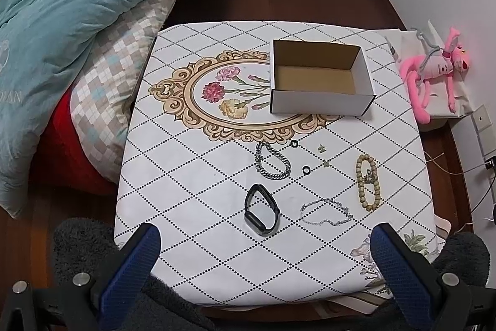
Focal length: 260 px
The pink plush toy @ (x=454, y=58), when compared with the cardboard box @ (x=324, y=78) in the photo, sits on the right.
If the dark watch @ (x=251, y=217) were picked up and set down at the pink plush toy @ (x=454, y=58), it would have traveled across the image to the right.
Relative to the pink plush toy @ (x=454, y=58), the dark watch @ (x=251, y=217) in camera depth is closer.
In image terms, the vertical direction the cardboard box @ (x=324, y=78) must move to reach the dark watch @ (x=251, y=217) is down.
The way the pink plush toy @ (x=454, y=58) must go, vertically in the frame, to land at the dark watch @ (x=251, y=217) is down.
